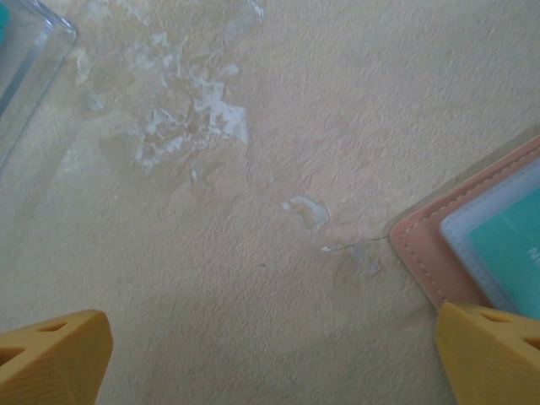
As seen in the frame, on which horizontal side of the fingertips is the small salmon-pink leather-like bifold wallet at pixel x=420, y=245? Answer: Right.
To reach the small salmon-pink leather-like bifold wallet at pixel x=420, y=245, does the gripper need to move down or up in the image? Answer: Up.
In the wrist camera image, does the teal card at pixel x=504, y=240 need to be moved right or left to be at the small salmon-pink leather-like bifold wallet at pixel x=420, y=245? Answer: Left.
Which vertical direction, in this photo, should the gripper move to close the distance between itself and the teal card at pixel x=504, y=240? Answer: Up.
